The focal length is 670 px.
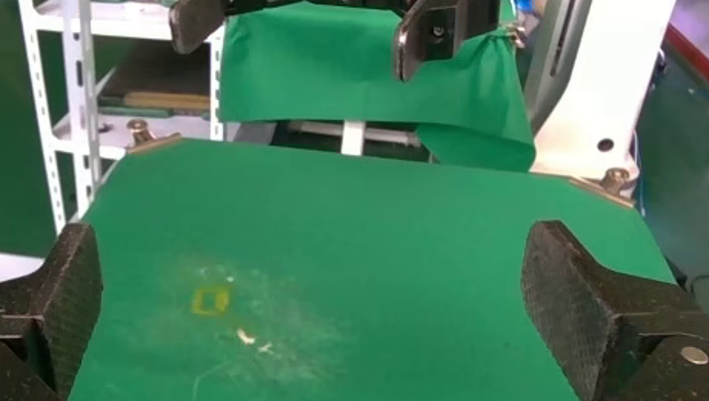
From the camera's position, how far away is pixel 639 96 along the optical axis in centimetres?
195.0

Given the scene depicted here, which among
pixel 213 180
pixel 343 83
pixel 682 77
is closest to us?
pixel 213 180

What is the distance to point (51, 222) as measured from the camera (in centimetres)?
185.6

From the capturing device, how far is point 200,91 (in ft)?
5.788

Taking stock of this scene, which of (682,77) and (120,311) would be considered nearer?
(120,311)

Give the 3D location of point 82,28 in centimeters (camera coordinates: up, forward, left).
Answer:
(16.1, 59.5, 25.4)

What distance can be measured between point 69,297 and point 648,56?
1993mm

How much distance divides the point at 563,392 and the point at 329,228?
26.1 cm

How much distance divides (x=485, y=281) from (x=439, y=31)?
406 millimetres

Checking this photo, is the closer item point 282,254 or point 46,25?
point 282,254

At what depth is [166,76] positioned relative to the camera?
1823 millimetres

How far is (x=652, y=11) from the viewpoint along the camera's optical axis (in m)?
1.839

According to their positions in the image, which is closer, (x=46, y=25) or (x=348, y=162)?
(x=348, y=162)

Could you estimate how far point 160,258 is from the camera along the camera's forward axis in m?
0.605

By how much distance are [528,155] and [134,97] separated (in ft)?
3.253

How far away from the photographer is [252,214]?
0.684m

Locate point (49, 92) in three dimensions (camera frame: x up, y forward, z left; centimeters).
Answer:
(40.6, 238.2, 114.4)

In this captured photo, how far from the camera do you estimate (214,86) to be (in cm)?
145.2

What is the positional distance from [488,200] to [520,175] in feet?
0.255

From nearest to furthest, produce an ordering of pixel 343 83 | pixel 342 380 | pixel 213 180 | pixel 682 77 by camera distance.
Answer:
pixel 342 380, pixel 213 180, pixel 343 83, pixel 682 77

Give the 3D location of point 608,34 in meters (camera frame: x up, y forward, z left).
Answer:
(0.441, 1.871, -0.661)

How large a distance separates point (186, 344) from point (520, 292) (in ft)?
1.014

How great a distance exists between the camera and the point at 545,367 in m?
0.568
